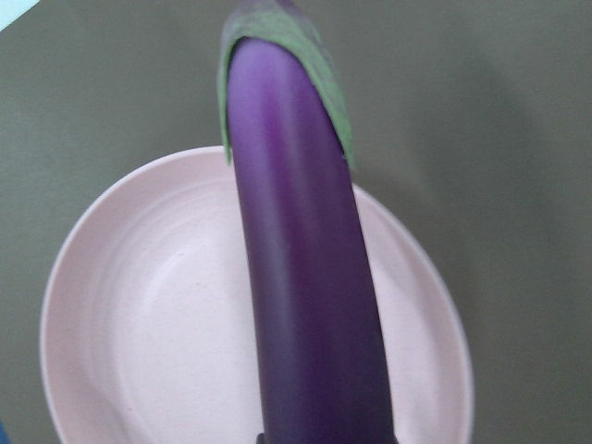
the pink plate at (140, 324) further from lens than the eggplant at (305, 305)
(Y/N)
Y
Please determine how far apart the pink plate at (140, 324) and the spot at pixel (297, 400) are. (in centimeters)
about 17.1 cm
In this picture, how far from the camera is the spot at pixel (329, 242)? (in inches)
about 3.7 in
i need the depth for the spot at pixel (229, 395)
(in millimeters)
about 229 mm
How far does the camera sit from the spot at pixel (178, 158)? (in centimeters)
about 20.4 cm
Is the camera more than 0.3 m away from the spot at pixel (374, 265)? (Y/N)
N
